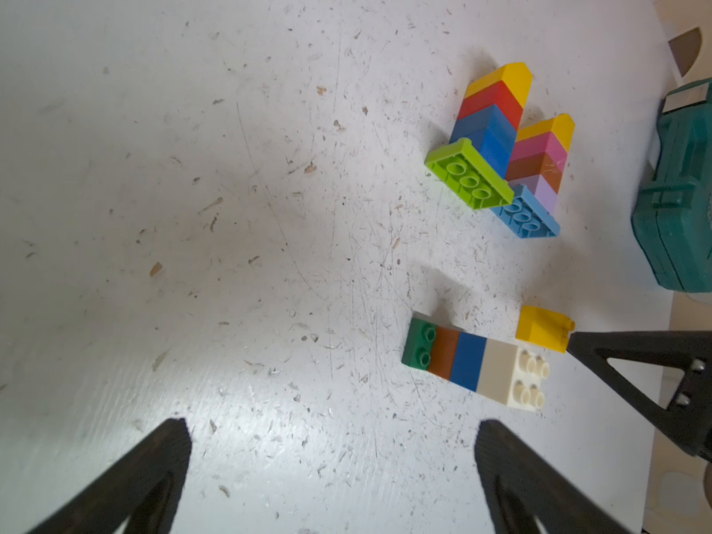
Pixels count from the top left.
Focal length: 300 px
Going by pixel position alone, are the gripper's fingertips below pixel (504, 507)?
no
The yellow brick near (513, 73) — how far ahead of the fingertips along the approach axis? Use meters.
0.189 m
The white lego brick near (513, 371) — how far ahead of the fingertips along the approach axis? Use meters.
0.058 m
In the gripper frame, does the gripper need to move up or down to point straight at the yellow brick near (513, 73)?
up
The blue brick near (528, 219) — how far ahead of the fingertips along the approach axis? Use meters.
0.174 m
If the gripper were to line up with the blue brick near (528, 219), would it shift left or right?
right
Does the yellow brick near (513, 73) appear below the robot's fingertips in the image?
no
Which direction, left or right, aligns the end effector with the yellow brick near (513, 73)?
right
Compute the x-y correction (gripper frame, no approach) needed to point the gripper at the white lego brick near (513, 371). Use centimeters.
right: 9.9 cm, then down: 3.3 cm
